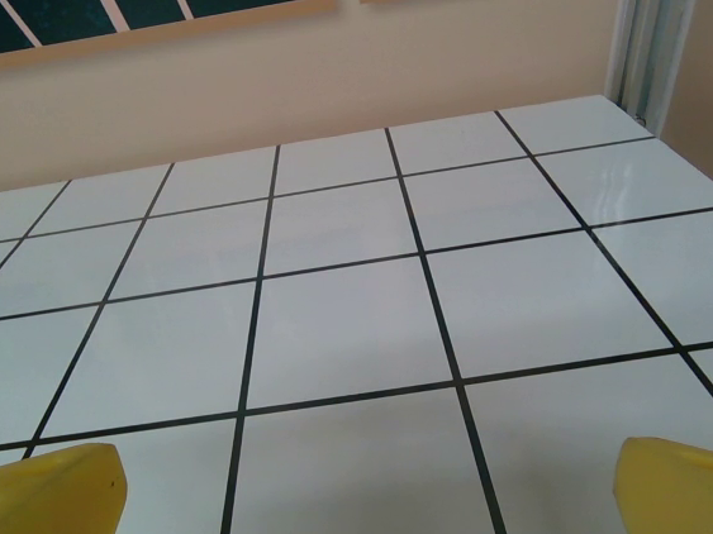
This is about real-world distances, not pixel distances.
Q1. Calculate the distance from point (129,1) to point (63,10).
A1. Just about 2.1 inches.

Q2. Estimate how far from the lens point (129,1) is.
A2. Point (129,1) sits about 15.8 inches away.

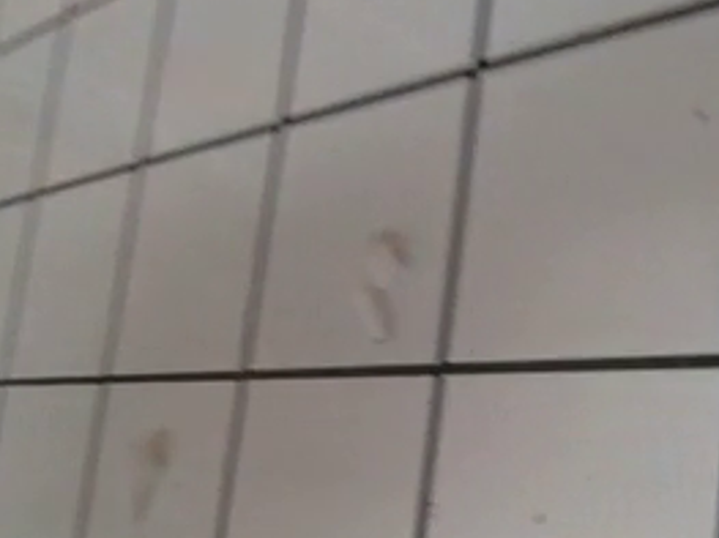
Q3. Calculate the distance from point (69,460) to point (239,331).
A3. Just about 4.9 inches.

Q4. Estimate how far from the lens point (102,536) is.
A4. Point (102,536) sits about 17.7 inches away.

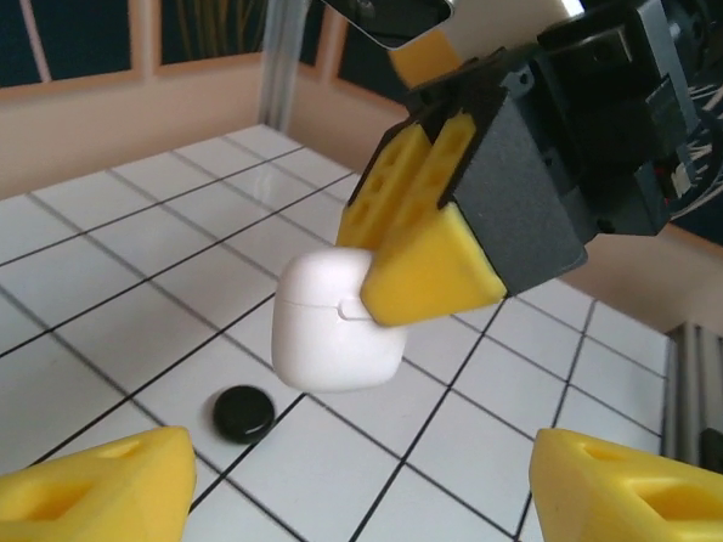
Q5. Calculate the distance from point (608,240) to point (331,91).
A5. Just about 19.2 inches.

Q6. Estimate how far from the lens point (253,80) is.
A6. Point (253,80) sits about 31.3 inches away.

